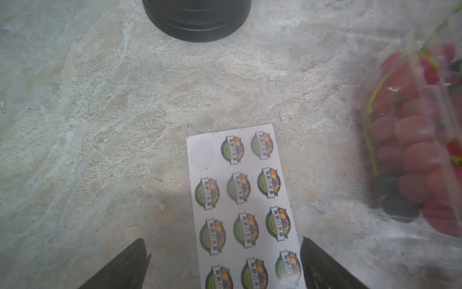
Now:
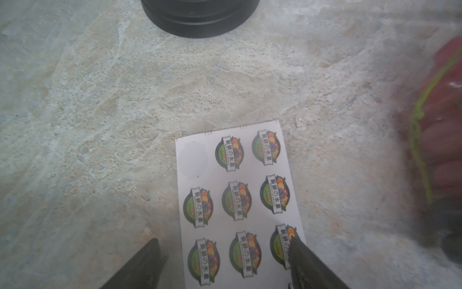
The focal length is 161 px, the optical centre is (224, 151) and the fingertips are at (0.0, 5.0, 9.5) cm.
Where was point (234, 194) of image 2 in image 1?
[236, 183]
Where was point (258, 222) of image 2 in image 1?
[256, 205]
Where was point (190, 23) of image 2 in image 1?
[191, 30]
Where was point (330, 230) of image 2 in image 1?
[306, 199]
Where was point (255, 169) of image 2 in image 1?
[253, 163]
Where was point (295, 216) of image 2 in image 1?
[285, 199]
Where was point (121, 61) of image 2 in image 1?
[128, 60]
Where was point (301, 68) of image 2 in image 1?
[285, 71]
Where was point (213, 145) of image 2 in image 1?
[219, 143]
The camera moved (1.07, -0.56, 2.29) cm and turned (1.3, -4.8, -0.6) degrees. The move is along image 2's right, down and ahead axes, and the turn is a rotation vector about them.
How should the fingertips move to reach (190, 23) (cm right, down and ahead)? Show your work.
Match in image 1: (191, 30)
Lens distortion: small
Corrected for the turn = (191, 30) rotated by (-1.3, 4.8, 0.6) degrees = (206, 37)
Parallax in x = 206 - 190 = 16 px
Pixels from centre = 206 - 224 = -18 px
Depth = (focal length * move right - pixels from centre * move ahead) / parallax = (161 * 1.07 - (-18) * 2.29) / 16 = (172.27 - (-41.22)) / 16 = 213.49 / 16 = 13.3 cm
Right of the camera ~ -2.8 cm
Down from the camera ~ -9.9 cm
From the fingertips = (right, down, depth) - fingertips = (-2.8, -9.9, 13.3) - (0.0, 5.0, 9.5) = (-2.8, -14.9, 3.8) cm
Between the fingers? no
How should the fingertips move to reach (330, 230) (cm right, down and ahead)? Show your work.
Match in image 1: (306, 199)
Lens distortion: small, but non-square pixels can throw off triangulation
Depth ~ 9.5 cm
Right of the camera ~ 6.3 cm
Down from the camera ~ 4.3 cm
From the fingertips = (right, down, depth) - fingertips = (6.3, 4.3, 9.5) - (0.0, 5.0, 9.5) = (6.3, -0.7, 0.0) cm
Between the fingers? no
